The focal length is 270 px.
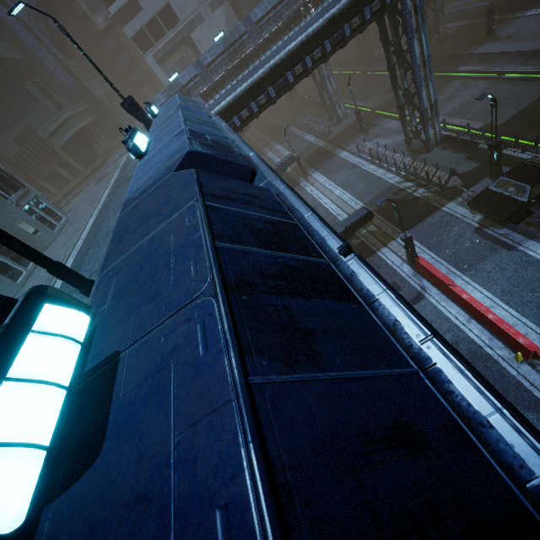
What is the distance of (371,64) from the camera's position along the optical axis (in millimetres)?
41062

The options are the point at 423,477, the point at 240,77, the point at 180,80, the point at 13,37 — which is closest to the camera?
the point at 423,477

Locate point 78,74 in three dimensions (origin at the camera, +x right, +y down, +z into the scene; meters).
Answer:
(-27.23, -27.83, 38.47)

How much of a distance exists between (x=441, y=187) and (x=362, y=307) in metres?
21.3

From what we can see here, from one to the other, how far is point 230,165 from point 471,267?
1598 centimetres

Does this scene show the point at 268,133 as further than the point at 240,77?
Yes

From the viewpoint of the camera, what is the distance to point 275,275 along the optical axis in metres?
1.59

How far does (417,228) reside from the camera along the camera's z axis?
715 inches

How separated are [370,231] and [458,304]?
26.3 feet

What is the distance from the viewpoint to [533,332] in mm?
11703

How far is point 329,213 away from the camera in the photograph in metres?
24.1

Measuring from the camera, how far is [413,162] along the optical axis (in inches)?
832

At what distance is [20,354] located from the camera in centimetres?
135

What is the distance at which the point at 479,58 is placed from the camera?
1049 inches

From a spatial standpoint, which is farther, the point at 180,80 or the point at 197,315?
the point at 180,80

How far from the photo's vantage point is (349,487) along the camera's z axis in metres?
0.76

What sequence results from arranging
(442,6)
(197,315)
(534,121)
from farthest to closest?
(442,6), (534,121), (197,315)

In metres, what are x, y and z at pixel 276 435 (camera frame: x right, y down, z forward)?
(0.02, 0.50, 0.81)

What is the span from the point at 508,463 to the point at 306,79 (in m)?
67.4

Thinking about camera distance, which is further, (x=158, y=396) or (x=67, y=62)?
(x=67, y=62)

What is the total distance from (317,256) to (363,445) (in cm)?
134

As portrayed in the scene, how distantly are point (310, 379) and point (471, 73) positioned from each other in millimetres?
37858

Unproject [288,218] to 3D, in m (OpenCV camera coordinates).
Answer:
(0.17, -0.49, 2.56)
